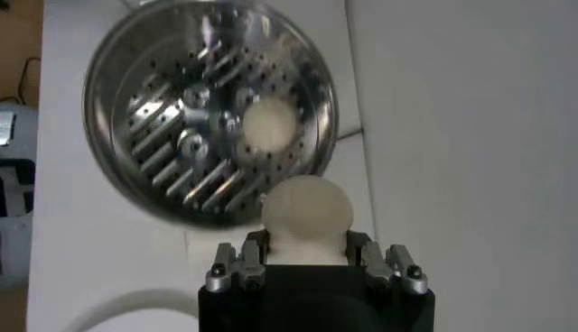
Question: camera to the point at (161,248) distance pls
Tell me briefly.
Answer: The depth at the point at (161,248) is 0.510 m.

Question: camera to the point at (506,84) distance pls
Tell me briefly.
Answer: The depth at the point at (506,84) is 0.328 m.

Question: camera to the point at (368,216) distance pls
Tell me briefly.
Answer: The depth at the point at (368,216) is 0.604 m.

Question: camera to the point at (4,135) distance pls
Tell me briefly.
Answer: The depth at the point at (4,135) is 0.936 m.

